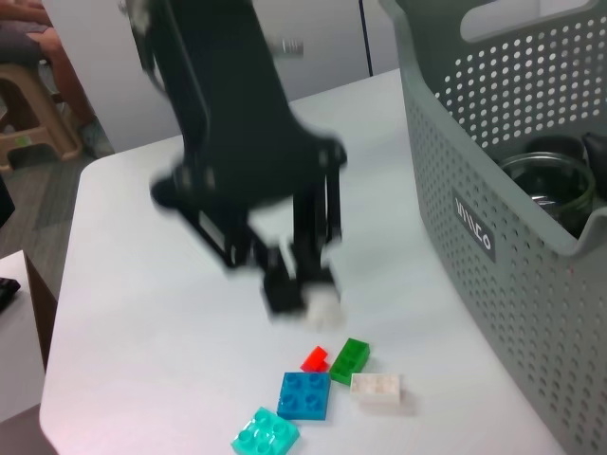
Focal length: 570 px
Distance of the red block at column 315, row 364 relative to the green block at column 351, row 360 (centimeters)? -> 2.5 cm
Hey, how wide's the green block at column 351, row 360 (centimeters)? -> 1.8 cm
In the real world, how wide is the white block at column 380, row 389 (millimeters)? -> 18 mm
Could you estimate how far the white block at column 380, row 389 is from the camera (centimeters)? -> 36.8 cm
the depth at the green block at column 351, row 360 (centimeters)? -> 38.8 cm
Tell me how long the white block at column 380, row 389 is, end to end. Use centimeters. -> 3.1 cm
